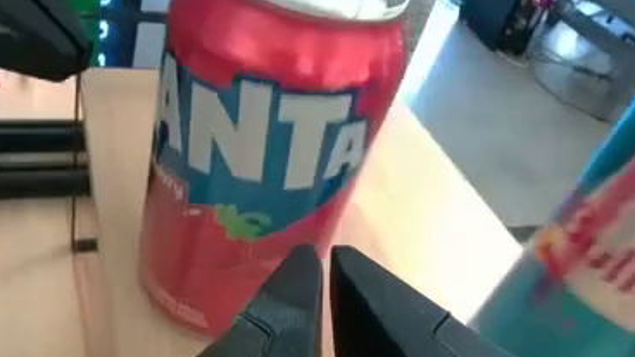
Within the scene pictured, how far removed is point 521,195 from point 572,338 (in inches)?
85.08

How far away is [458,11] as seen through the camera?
3.627 m

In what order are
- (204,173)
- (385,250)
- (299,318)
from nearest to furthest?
(299,318)
(204,173)
(385,250)

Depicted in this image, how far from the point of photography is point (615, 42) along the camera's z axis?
9.985 ft

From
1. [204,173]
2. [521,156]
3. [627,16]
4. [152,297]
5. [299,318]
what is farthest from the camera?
[627,16]

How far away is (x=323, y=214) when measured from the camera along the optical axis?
0.162m

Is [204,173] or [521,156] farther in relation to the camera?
[521,156]

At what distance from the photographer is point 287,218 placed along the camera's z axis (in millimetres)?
155

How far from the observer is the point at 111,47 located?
179.0cm

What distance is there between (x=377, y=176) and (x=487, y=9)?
3316mm

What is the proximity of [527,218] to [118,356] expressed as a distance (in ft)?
6.835

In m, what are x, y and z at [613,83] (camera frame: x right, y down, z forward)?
(1.545, -0.497, 3.020)

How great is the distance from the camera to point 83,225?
0.400 metres

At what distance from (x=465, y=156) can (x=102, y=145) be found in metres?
2.171

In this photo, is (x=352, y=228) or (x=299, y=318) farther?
(x=352, y=228)

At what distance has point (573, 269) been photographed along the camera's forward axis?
159 mm

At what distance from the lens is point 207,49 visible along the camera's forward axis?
12.9 cm

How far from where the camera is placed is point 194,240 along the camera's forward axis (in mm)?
162

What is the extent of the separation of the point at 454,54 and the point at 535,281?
311.2 centimetres

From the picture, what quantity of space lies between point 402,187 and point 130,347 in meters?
0.162

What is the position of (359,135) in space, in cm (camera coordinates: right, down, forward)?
(1.1, -1.1, 14.8)

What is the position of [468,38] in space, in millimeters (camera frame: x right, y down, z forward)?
(886, -826, 3370)

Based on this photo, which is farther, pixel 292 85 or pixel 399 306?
pixel 292 85
